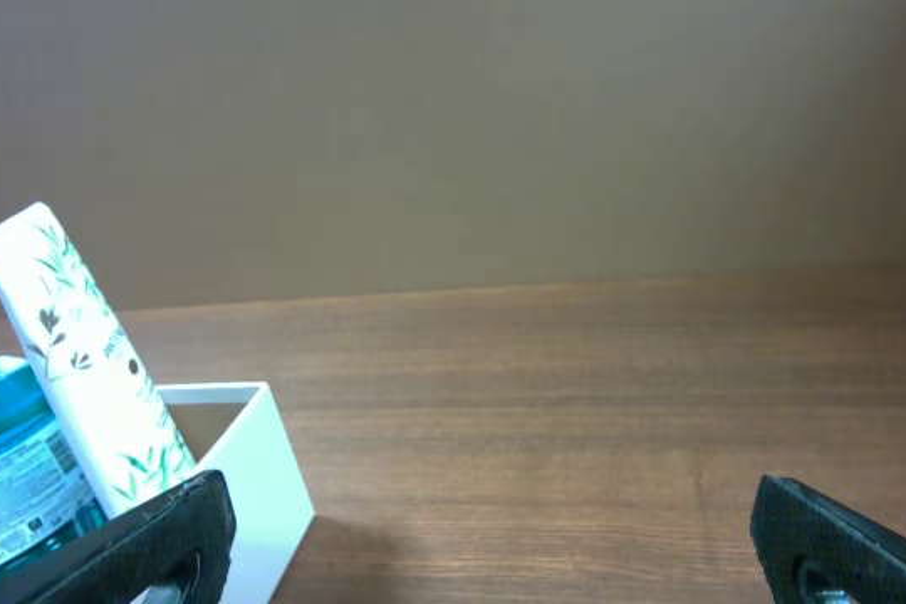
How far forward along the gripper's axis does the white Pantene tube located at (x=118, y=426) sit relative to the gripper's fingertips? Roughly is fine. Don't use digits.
fourteen centimetres
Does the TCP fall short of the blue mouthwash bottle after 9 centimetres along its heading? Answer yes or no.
yes
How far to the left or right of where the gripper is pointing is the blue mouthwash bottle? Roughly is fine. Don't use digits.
left twenty-five centimetres
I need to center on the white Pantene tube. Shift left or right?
left
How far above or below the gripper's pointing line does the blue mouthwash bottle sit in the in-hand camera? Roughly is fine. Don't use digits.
down fifteen centimetres
